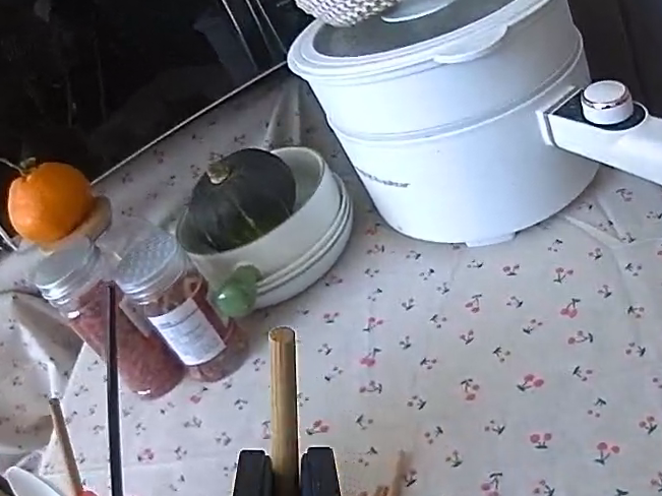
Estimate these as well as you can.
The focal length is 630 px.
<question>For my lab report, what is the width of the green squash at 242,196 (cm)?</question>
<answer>10.3 cm</answer>
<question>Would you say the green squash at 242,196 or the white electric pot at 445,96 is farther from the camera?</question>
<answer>The green squash</answer>
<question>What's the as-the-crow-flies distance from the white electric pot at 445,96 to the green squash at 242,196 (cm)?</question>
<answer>20.3 cm</answer>
